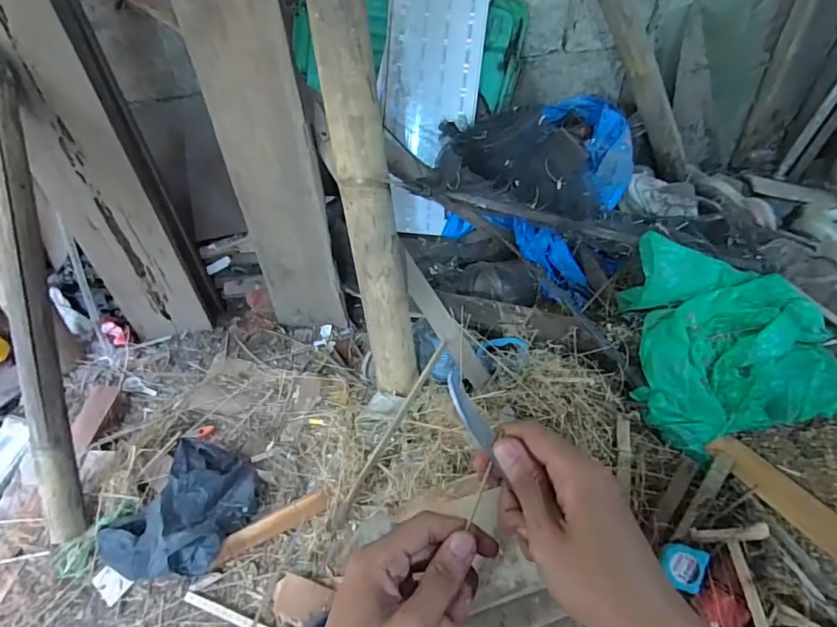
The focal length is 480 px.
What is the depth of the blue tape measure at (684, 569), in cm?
66.3
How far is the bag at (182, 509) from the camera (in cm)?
81.4
